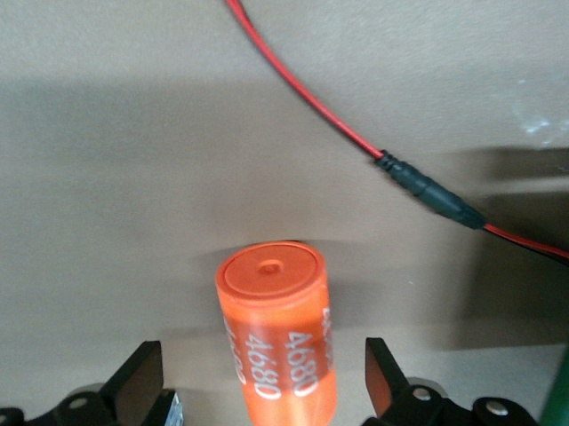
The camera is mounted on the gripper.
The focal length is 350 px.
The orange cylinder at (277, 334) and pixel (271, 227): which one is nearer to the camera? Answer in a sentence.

The nearer to the camera, of the orange cylinder at (277, 334) and pixel (271, 227), is the orange cylinder at (277, 334).

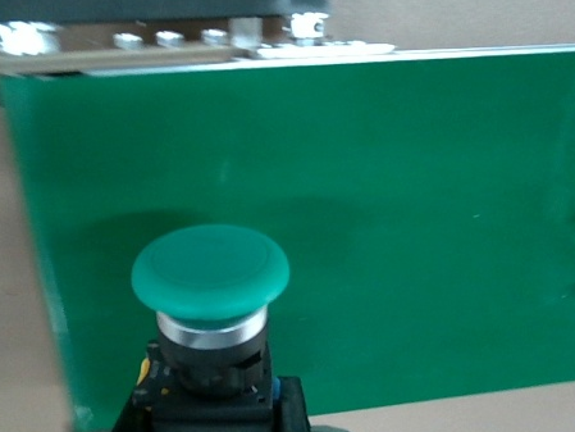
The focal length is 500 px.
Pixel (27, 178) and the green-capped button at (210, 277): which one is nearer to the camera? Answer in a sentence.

The nearer to the camera, of pixel (27, 178) and the green-capped button at (210, 277), is the green-capped button at (210, 277).

